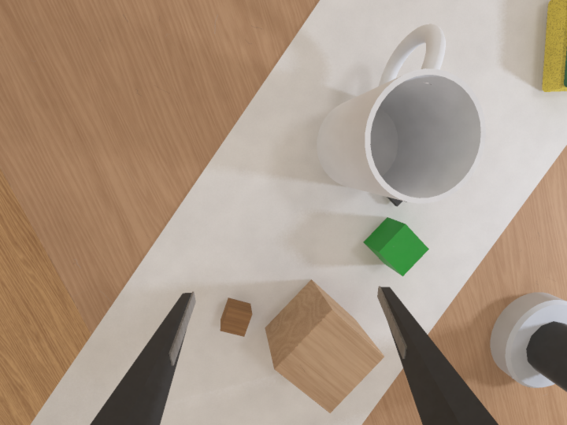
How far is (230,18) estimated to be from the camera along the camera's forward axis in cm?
23.6

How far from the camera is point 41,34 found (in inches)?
8.61

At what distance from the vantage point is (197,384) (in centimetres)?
27.7

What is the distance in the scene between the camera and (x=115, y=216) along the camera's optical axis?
9.65 inches

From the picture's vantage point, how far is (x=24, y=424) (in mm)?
880

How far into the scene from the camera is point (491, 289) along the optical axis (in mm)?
312

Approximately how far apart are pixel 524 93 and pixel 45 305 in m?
1.041

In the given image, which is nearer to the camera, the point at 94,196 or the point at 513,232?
the point at 94,196

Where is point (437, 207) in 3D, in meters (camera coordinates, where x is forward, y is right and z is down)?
(0.287, 0.134, -0.004)

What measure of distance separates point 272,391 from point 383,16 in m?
0.322

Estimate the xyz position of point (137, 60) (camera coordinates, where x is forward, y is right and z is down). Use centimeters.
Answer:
(23.1, -10.2, -10.6)

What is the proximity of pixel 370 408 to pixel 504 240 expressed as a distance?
7.90 inches

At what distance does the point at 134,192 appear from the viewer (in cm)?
24.5

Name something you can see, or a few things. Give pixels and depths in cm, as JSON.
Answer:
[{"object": "block", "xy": [235, 317], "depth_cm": 25.2}]

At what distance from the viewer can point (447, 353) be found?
0.316 metres

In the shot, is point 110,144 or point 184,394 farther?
point 184,394

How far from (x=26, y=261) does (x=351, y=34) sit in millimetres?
924

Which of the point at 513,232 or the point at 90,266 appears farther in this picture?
the point at 513,232
